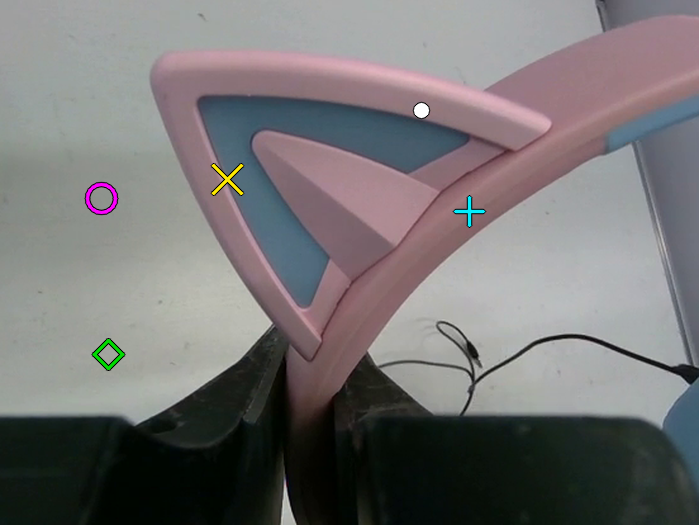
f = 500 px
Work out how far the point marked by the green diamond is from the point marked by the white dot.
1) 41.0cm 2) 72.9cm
1
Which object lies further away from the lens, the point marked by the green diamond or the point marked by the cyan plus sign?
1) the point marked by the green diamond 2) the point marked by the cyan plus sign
1
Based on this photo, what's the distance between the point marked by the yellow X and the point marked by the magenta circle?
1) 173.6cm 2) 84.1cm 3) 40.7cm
3
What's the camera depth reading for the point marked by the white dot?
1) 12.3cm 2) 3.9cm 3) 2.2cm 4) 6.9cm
4
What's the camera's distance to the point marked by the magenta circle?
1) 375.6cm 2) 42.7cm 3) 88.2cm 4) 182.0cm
2
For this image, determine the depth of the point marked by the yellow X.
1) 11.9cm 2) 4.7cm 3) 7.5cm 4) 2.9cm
3
